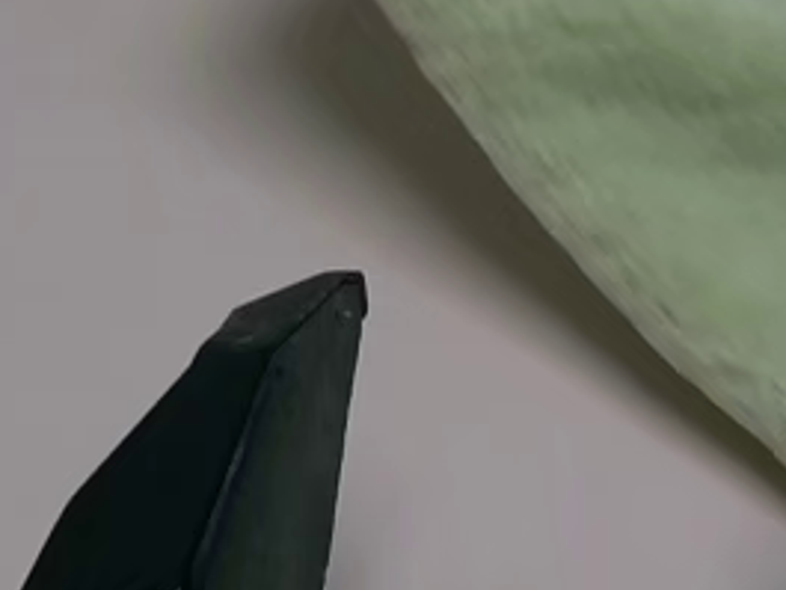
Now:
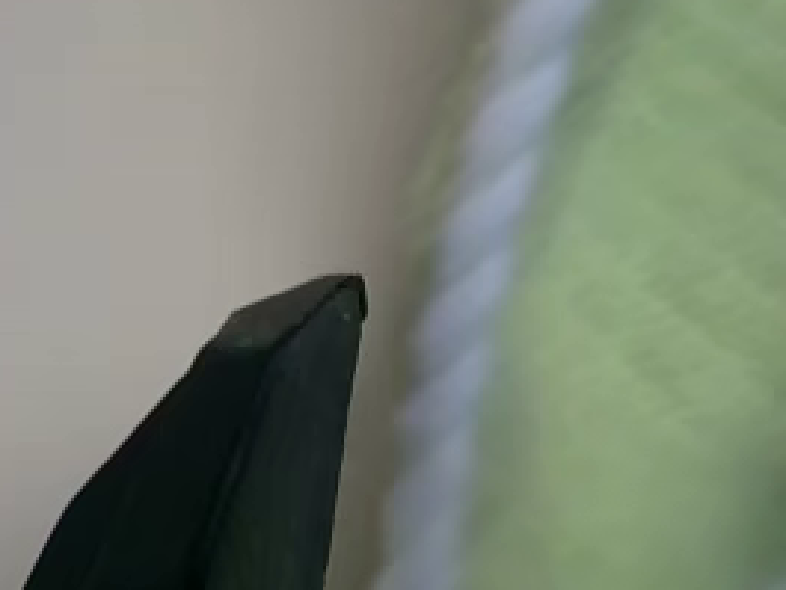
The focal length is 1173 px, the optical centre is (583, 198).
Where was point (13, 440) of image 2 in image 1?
[242, 239]
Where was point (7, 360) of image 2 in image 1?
[221, 199]
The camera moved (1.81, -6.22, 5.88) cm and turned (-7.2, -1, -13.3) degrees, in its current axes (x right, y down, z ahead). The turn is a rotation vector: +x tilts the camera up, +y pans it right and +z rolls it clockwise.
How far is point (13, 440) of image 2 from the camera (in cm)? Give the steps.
Same point in image 1: (242, 239)
Lens distortion: small
With the camera's turn undone = (242, 239) rotated by (7.2, 1, 13.3) degrees = (278, 15)
Shift in y = 15 - 440 = -425 px
Pixels from centre = 15 - 198 = -183 px
Depth = (focal length * move down - pixels from centre * move ahead) / shift = (1173 * (-6.22) - (-183) * 5.88) / (-425) = (-7296.06 - (-1076.04)) / (-425) = -6220.02 / (-425) = 14.6 cm
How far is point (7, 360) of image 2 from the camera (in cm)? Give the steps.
Same point in image 1: (221, 199)
Lens distortion: small
With the camera's turn undone = (221, 199) rotated by (7.2, 1, 13.3) degrees = (266, -29)
Shift in y = -29 - 360 = -389 px
Pixels from centre = -29 - 198 = -227 px
Depth = (focal length * move down - pixels from centre * move ahead) / shift = (1173 * (-6.22) - (-227) * 5.88) / (-389) = (-7296.06 - (-1334.76)) / (-389) = -5961.3 / (-389) = 15.3 cm
